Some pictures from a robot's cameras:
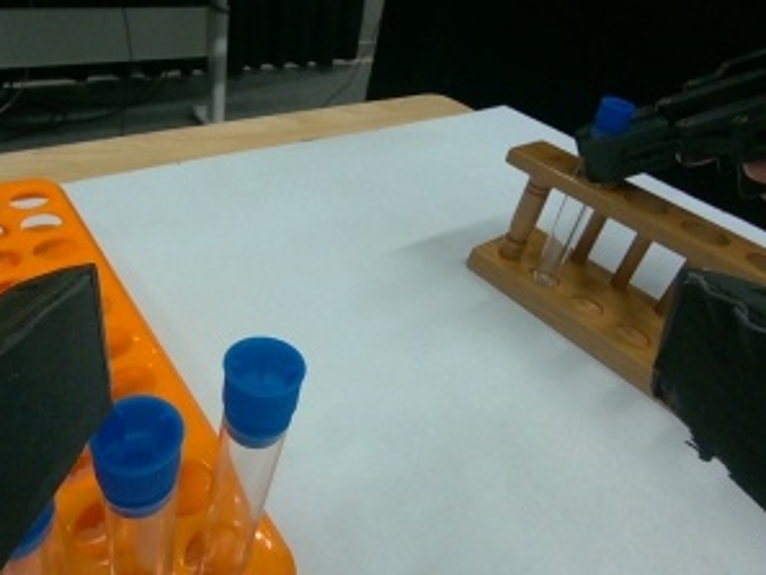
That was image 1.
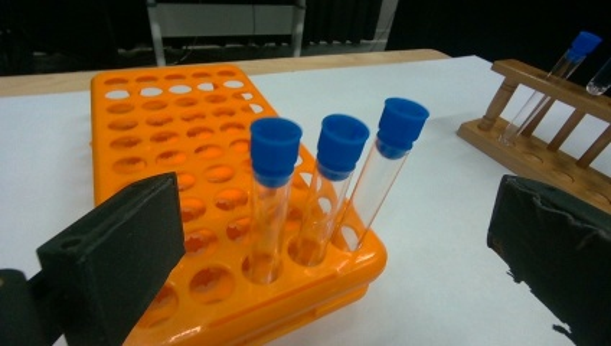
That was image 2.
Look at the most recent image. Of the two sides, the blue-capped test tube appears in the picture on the right.
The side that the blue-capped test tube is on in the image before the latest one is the left.
